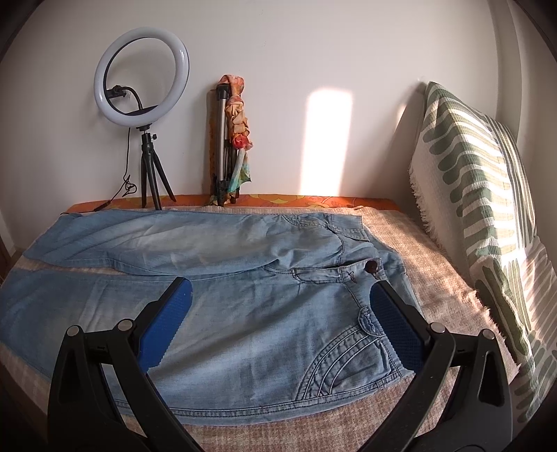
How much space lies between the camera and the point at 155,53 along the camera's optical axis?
1.240 feet

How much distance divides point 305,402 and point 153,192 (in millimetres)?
539

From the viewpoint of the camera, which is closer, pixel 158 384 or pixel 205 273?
pixel 158 384

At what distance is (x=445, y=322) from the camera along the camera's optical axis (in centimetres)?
25.5

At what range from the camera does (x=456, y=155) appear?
1.331 ft

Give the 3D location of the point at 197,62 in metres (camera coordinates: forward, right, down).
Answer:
(0.416, -0.209, -0.405)

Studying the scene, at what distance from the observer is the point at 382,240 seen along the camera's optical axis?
0.457 meters

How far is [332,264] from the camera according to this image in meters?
0.355

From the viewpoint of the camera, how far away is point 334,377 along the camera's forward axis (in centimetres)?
20.1

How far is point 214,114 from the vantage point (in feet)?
1.589

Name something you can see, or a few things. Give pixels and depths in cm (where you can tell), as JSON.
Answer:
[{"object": "beige woven bed cover", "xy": [435, 278], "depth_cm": 34.8}, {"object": "stitched pocket", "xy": [348, 362], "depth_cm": 21.7}, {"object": "dark waistband button", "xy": [371, 267], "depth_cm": 34.7}, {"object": "green-and-white patterned cushion", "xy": [487, 195]}]

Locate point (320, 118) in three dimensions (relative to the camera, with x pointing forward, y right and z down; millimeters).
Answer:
(528, 113, -274)

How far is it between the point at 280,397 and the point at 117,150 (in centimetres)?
72.2

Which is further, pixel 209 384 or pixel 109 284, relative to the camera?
pixel 109 284

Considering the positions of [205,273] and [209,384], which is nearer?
[209,384]

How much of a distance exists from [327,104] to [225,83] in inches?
10.53

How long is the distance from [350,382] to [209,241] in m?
0.358

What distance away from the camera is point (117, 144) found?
0.493 meters
